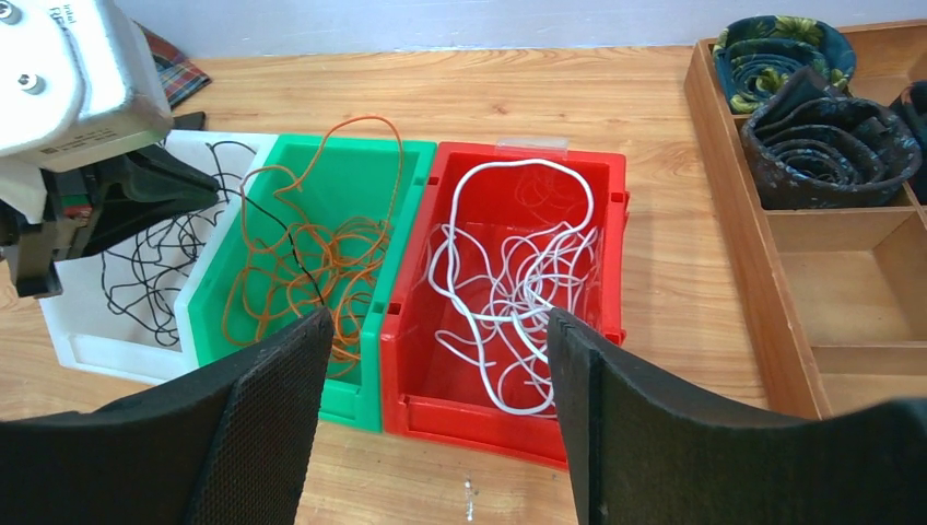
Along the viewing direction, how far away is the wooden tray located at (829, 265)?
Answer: 30.7 centimetres
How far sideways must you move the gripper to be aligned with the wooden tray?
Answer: right 24.9 centimetres
